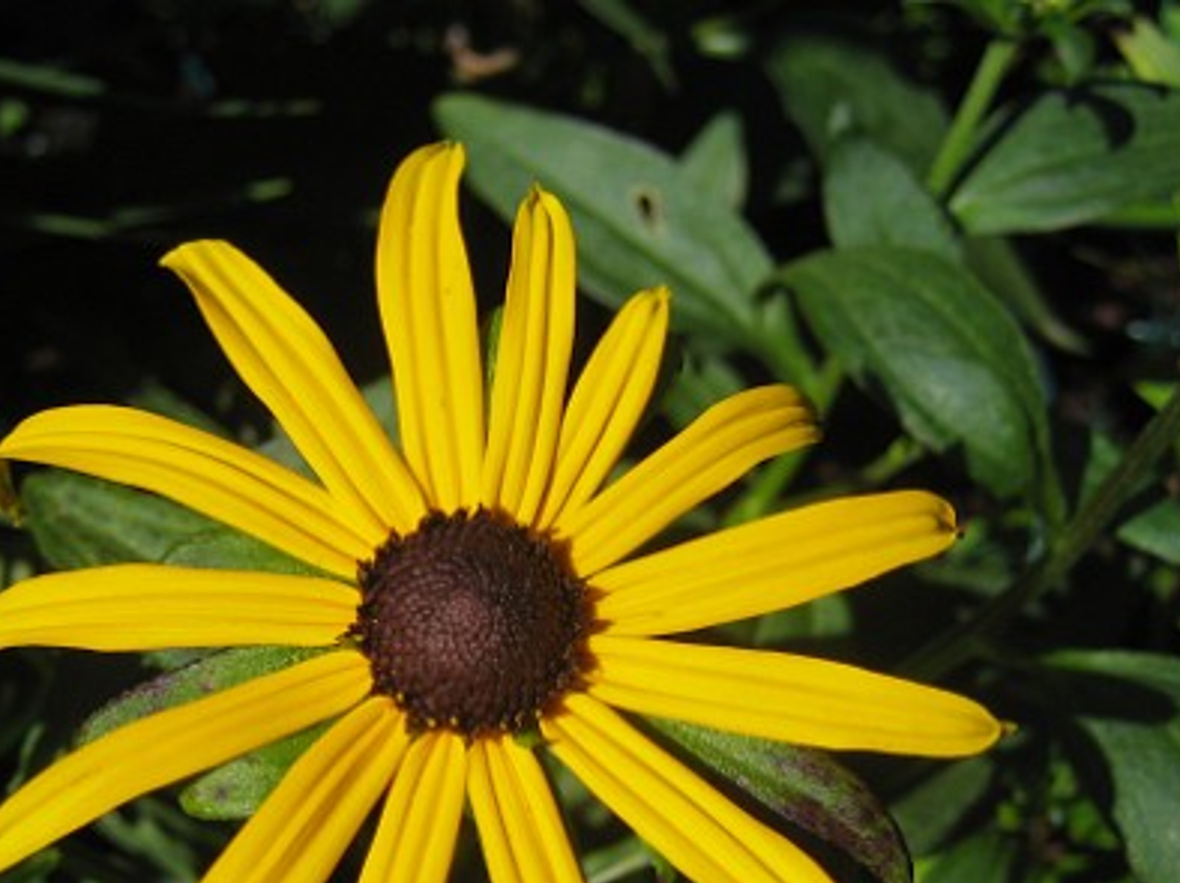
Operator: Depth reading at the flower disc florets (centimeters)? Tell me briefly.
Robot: It's roughly 19.0 cm from the lens.
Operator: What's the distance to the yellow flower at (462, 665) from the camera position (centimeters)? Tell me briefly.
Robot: 19.0 cm.
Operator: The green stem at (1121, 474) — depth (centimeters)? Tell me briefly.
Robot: 20.6 cm, roughly.
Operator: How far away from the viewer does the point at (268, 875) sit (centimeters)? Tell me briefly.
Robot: Maybe 18.0 cm.
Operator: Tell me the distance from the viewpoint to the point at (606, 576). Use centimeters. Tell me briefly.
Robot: The point at (606, 576) sits about 19.7 cm away.
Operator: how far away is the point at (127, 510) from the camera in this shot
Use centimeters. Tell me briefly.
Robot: About 21.1 cm from the camera.
